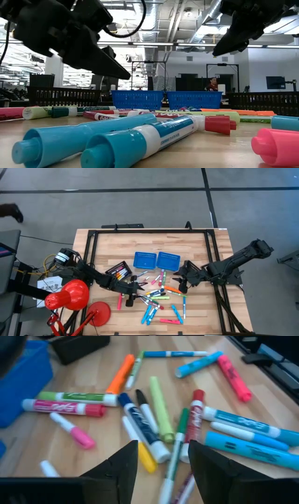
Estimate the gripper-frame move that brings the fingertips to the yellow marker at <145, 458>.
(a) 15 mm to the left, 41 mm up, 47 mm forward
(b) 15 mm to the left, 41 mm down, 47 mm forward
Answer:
(b)
